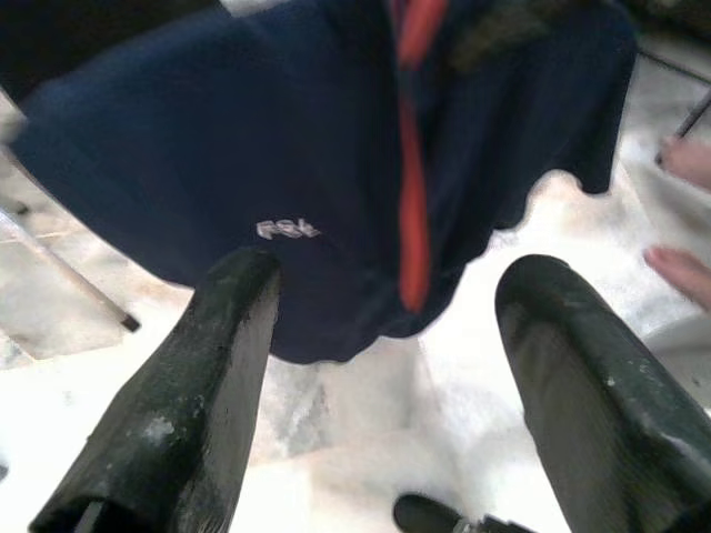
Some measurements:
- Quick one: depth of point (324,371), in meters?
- Point (324,371) sits about 0.803 meters away.
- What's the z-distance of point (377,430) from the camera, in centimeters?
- Depth: 75.3 centimeters.
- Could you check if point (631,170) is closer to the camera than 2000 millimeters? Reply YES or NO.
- YES
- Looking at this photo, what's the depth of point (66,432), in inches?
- I'd estimate 29.0 inches.
